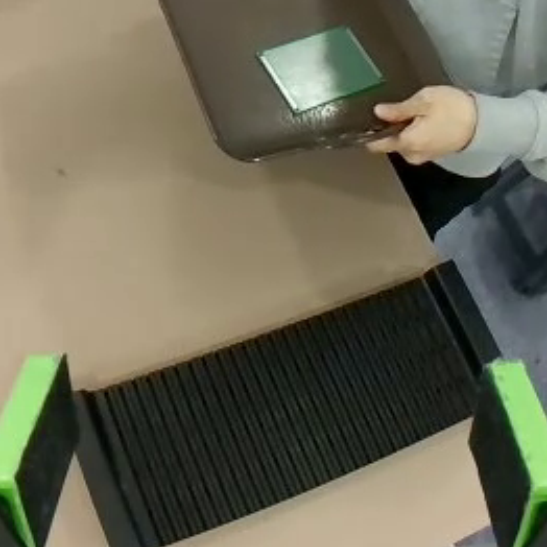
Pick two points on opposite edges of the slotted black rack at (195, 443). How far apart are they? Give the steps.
Real size ≈ 17.6 cm
Edges: (263, 334), (316, 486)
Apparent size = √((316 − 263)² + (486 − 334)²) = 161 px
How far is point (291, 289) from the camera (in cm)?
86.3
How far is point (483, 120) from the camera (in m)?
0.74
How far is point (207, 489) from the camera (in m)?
0.72
